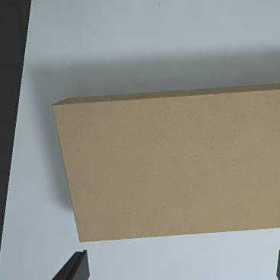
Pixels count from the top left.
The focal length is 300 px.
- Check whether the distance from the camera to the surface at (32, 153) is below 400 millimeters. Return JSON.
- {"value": true}
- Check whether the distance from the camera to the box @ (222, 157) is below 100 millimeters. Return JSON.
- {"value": false}
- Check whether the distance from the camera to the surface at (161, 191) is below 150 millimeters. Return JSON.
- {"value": false}
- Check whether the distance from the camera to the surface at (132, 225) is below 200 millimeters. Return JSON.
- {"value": false}
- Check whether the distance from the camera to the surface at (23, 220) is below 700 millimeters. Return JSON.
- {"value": true}
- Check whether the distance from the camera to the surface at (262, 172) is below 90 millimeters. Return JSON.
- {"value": false}
